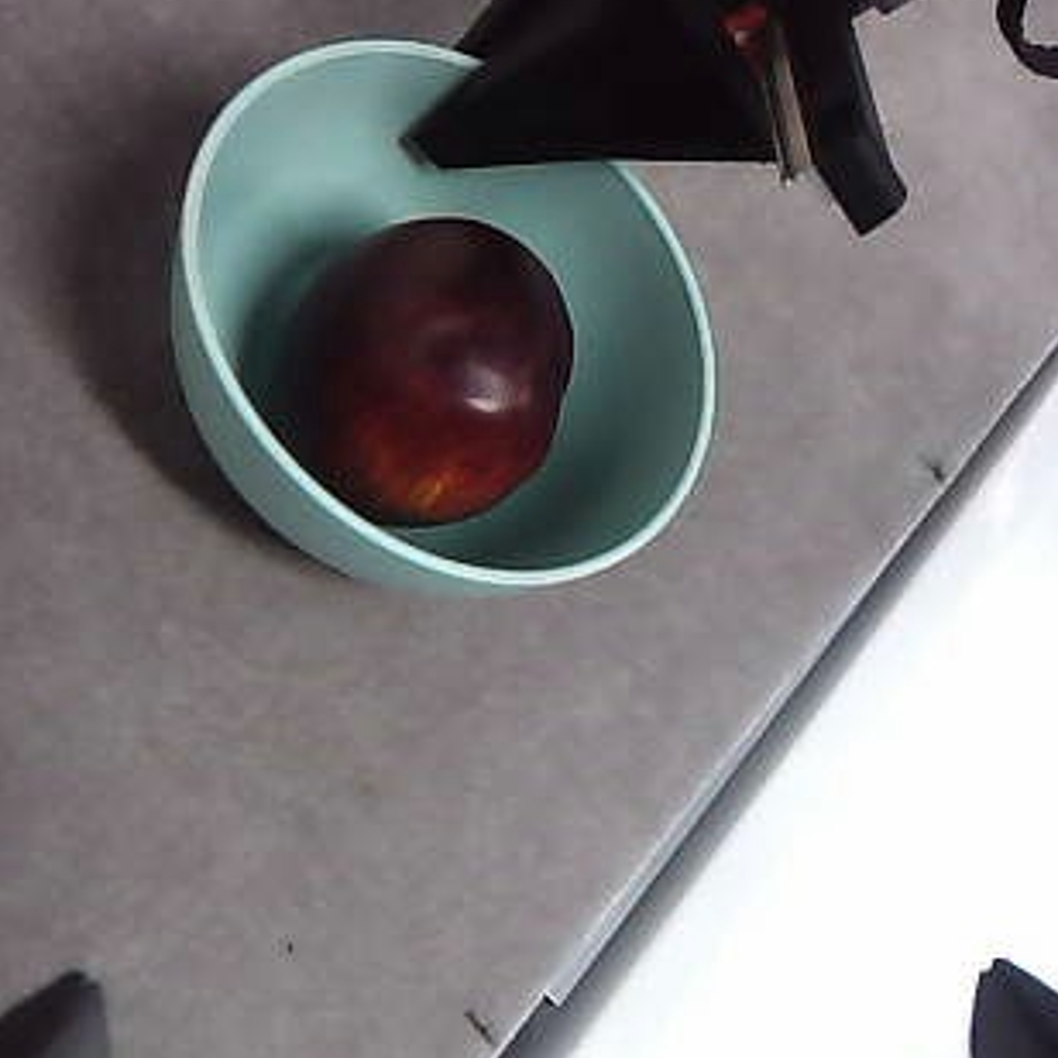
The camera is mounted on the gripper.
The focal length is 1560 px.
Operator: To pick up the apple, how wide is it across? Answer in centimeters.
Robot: about 5.7 centimeters
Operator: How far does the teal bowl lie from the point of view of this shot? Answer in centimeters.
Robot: about 33.7 centimeters
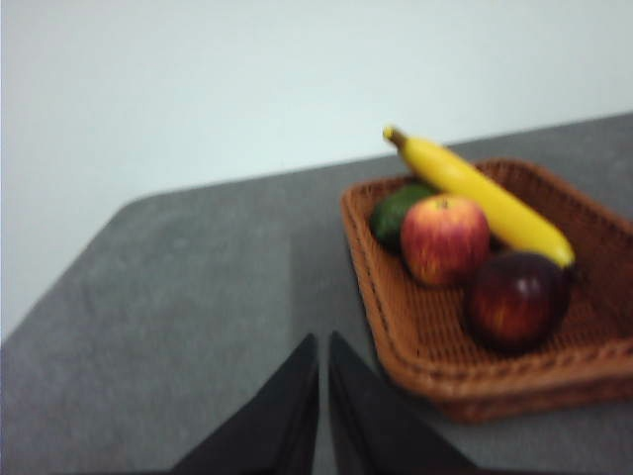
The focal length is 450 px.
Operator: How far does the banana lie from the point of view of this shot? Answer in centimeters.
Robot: about 36.6 centimeters
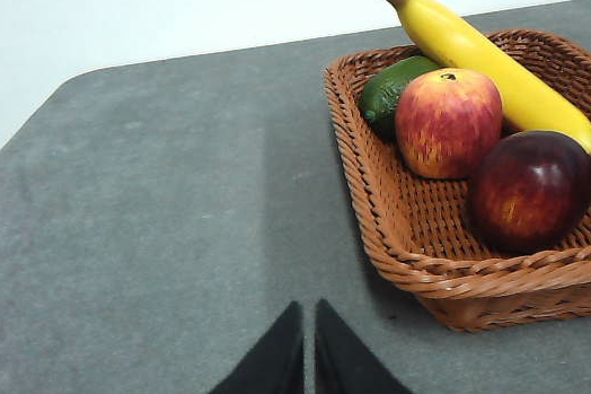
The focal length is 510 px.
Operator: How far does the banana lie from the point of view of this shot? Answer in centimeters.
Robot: about 34.9 centimeters
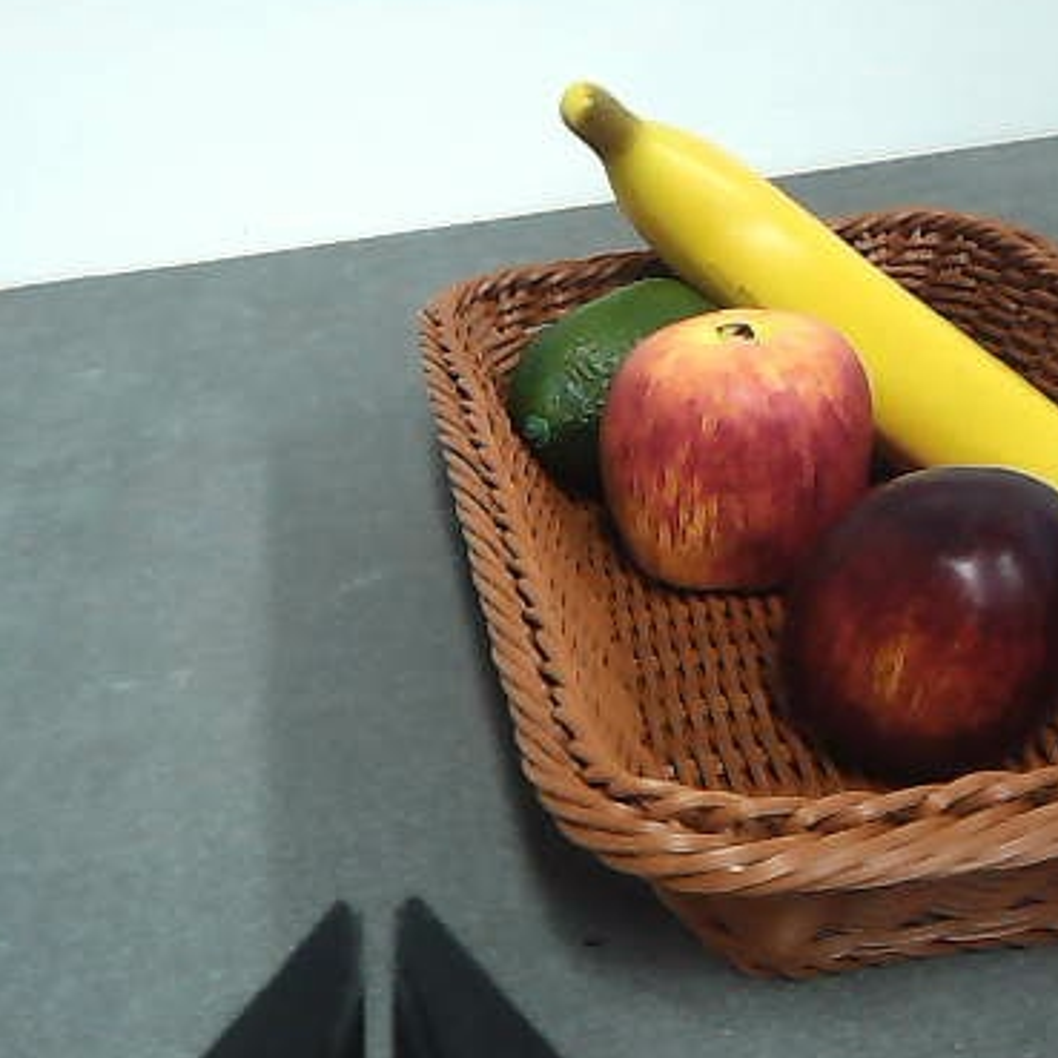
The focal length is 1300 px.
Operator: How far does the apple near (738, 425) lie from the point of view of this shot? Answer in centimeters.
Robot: about 31.5 centimeters
